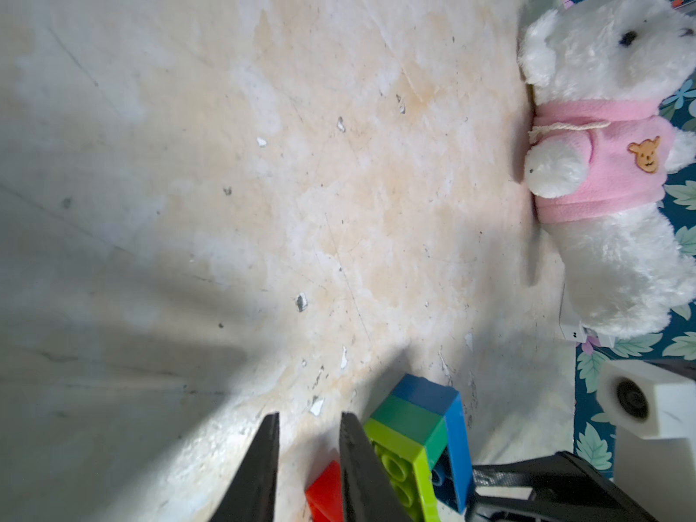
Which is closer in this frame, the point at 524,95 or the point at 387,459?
the point at 387,459

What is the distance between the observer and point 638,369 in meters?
0.170

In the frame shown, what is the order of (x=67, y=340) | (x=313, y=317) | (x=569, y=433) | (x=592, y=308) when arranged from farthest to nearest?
(x=569, y=433)
(x=592, y=308)
(x=313, y=317)
(x=67, y=340)

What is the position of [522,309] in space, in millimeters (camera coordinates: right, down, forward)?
(190, 51, 349)

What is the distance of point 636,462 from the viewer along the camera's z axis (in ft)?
0.623

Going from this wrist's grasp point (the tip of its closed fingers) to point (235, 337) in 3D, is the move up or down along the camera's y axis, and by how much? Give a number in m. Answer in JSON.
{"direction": "up", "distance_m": 0.025}

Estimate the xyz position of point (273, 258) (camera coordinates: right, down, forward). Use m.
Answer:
(-0.031, -0.001, 0.115)

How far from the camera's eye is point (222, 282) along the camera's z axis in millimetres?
100

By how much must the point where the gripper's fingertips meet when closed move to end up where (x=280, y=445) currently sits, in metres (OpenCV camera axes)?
(-0.017, 0.021, 0.024)

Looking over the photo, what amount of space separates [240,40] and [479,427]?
0.310 m

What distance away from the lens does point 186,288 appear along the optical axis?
9.1 centimetres

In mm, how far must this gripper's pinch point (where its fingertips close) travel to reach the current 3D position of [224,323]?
45

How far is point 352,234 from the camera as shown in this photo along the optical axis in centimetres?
14.8

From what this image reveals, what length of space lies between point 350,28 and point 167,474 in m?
0.191

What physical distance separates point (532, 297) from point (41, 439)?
16.87 inches

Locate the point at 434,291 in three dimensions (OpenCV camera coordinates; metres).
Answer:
(0.058, 0.020, 0.208)

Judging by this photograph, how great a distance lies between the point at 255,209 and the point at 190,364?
0.186 ft

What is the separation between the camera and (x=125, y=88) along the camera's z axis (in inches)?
3.08

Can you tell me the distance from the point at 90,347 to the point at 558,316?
56.2cm

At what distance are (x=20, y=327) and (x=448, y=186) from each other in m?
0.228

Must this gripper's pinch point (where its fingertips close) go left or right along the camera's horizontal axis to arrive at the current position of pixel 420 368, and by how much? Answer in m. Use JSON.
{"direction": "right", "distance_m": 0.057}

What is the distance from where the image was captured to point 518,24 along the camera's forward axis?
1.062 ft

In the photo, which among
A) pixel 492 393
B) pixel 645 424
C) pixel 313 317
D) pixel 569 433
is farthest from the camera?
pixel 569 433

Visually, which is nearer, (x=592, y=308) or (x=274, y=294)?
(x=274, y=294)

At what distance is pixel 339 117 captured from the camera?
0.462ft

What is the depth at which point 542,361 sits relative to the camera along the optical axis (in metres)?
0.420

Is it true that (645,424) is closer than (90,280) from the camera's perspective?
No
